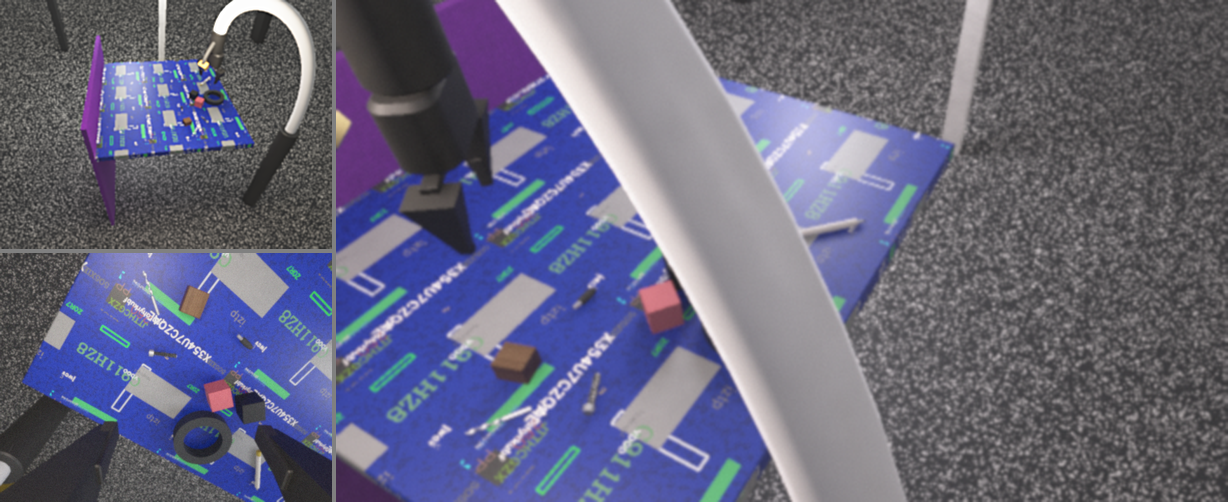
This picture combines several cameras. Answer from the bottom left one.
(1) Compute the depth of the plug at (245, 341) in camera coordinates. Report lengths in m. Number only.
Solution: 0.329
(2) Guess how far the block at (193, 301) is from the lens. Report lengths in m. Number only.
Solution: 0.287
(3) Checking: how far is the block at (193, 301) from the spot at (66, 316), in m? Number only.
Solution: 0.194
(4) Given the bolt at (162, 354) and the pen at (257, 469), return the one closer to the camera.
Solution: bolt
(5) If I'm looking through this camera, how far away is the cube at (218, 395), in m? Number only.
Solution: 0.336
